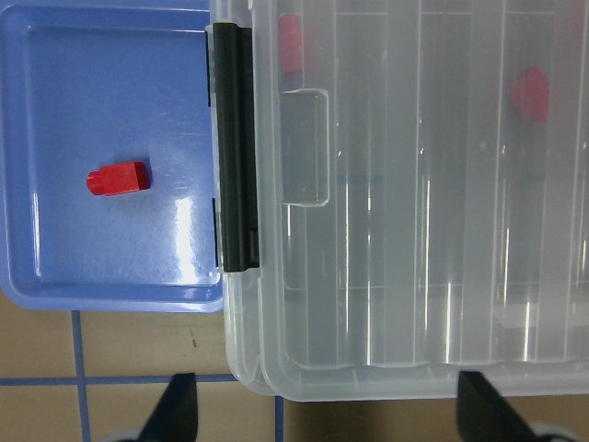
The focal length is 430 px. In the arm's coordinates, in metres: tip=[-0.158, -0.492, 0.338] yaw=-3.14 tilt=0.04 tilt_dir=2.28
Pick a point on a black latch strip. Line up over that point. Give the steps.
Black latch strip: pixel (232, 40)
Going straight down, the gripper lands at: (300, 233)
Gap right in the image: about -0.052 m
Gap up in the image: about 0.165 m
Image right, in the arm's axes = (cos(yaw), sin(yaw)) = (cos(-3.14), sin(-3.14)) = (-1.000, -0.002)
Image up, in the arm's axes = (-sin(yaw), cos(yaw)) = (0.002, -1.000)
Move = gap right * image right + gap up * image up = -0.052 * (-1.000, -0.002) + 0.165 * (0.002, -1.000) = (0.052, -0.165) m
New position = tip + move = (-0.158, -0.492) + (0.052, -0.165) = (-0.106, -0.657) m
Distance to move = sqrt(0.052^2 + (-0.165)^2) = 0.173 m
Lined up already (within 0.02 m)? 0.173 >= 0.02, so no
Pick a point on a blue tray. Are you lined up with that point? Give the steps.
Blue tray: pixel (103, 78)
Going straight down, the gripper lands at: (300, 233)
Gap right in the image: about -0.213 m
Gap up in the image: about 0.174 m
Image right, in the arm's axes = (cos(yaw), sin(yaw)) = (cos(-3.14), sin(-3.14)) = (-1.000, -0.002)
Image up, in the arm's axes = (-sin(yaw), cos(yaw)) = (0.002, -1.000)
Move = gap right * image right + gap up * image up = -0.213 * (-1.000, -0.002) + 0.174 * (0.002, -1.000) = (0.213, -0.174) m
New position = tip + move = (-0.158, -0.492) + (0.213, -0.174) = (0.055, -0.666) m
Distance to move = sqrt(0.213^2 + (-0.174)^2) = 0.275 m
Lined up (within 0.02 m)? 0.275 >= 0.02, so no
